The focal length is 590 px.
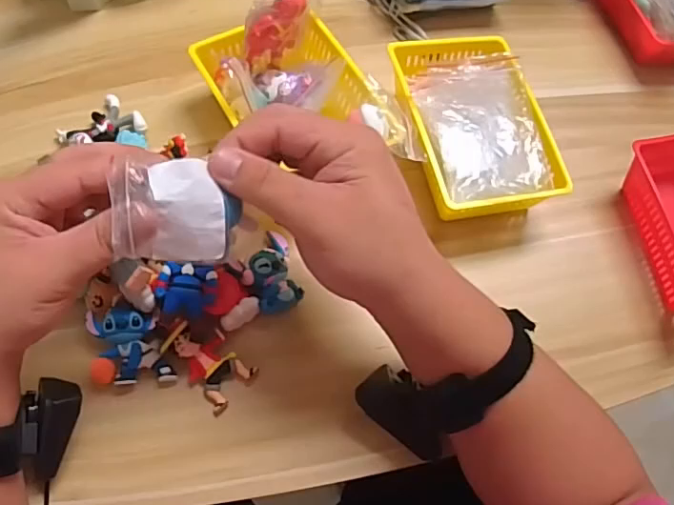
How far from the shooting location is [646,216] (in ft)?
1.569

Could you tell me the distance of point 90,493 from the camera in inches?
14.45

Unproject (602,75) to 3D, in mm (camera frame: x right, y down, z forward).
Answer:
(298, -190, 573)

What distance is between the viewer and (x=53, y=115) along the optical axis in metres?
0.478

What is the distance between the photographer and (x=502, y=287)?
47.5 cm

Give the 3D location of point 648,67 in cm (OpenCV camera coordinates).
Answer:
(37.2, -21.1, 58.9)

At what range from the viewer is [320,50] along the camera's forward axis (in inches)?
19.14

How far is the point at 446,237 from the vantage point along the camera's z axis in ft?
1.581

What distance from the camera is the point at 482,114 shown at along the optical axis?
45.1 centimetres

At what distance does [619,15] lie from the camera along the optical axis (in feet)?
1.906

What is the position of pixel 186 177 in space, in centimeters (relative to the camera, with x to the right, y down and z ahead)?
(-7.7, -4.0, 29.6)

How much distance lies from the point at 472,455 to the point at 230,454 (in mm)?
169

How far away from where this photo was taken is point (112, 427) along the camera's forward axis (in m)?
0.387
